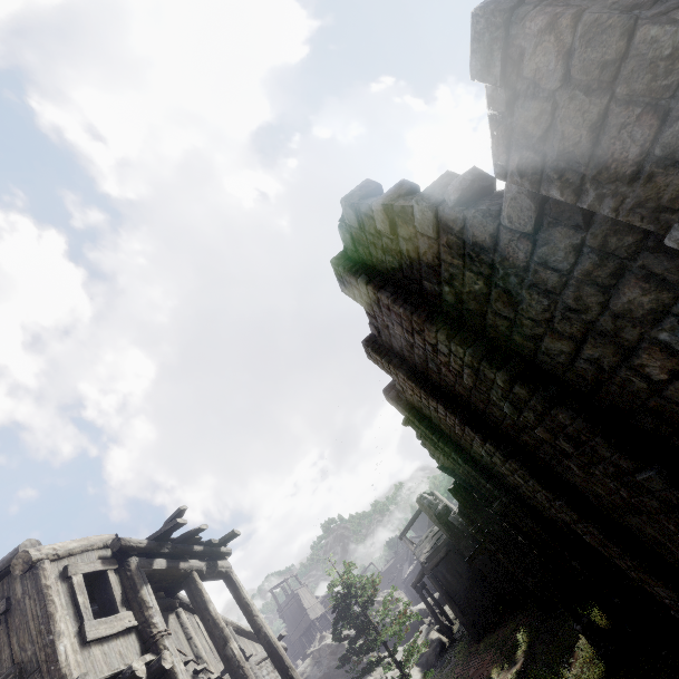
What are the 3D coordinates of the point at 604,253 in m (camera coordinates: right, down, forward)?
(2.68, -0.87, 3.65)

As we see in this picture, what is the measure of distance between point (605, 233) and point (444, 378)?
6.75 meters

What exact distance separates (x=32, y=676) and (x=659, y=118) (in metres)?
10.1

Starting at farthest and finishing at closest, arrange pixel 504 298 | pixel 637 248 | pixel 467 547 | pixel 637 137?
pixel 467 547
pixel 504 298
pixel 637 248
pixel 637 137

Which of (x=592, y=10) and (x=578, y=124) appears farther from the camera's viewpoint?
(x=578, y=124)

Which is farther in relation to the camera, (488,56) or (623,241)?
(623,241)

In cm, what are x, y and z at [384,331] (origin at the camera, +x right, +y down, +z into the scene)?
(137, -25, 1098)

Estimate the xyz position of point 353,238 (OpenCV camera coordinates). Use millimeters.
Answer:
(314, -2228, 7817)

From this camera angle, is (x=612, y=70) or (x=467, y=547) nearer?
(x=612, y=70)

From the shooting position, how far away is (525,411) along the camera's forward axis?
6.61m

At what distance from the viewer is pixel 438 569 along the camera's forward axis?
26.5 meters

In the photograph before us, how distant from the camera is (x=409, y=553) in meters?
57.9

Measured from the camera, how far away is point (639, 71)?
2.17 meters

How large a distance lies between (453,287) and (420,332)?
167cm

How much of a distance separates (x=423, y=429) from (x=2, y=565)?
1361 centimetres

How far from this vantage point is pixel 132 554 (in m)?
8.49

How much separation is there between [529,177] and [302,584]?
54810 millimetres

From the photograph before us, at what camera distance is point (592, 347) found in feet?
15.5

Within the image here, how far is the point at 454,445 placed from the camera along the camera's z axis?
14.6 metres

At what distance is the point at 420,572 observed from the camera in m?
30.6

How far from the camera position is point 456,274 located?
19.3 feet

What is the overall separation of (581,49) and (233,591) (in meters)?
14.4

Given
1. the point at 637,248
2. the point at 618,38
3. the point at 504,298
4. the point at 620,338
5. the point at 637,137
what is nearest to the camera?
the point at 618,38
